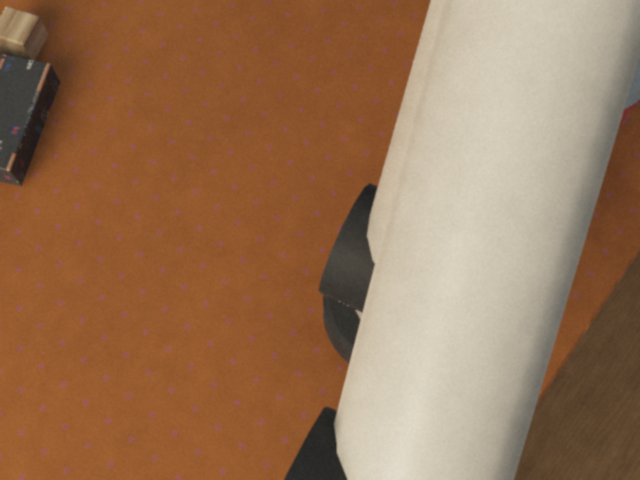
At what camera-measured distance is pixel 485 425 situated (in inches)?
8.64

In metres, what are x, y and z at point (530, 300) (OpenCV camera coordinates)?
(0.052, 0.015, 0.215)

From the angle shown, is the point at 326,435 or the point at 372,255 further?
the point at 372,255

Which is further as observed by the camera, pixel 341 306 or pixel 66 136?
pixel 66 136

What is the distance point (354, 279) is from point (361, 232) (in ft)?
0.084

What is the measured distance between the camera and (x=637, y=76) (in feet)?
1.690

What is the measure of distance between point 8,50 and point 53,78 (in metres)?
0.045

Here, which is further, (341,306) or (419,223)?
(341,306)

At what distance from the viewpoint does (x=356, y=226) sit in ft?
1.505

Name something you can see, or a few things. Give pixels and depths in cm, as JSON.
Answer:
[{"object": "block", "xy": [21, 34], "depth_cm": 62.0}]

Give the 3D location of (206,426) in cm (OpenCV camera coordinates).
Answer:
(-7.2, 11.8, 55.0)

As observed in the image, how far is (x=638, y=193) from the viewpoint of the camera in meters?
0.609

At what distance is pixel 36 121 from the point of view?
60.8cm

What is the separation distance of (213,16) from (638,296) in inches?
32.39

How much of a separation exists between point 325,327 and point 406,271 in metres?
0.347

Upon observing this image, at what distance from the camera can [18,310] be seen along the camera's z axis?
0.575 meters

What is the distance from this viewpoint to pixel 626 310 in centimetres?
122.6

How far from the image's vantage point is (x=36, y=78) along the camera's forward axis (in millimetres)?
606
